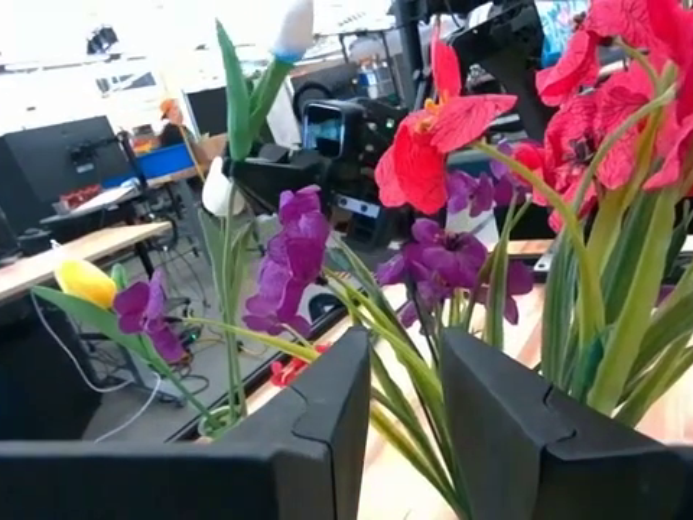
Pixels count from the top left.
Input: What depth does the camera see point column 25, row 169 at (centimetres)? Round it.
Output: It's about 278 centimetres away.
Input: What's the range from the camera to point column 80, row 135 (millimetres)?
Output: That's 2971 millimetres.
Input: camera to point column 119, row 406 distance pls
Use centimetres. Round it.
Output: It's 247 centimetres away.
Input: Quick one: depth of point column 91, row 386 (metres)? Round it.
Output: Looks like 2.50 metres.
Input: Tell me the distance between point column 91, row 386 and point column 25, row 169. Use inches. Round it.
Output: Looks like 53 inches.
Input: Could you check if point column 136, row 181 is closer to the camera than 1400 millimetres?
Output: No.
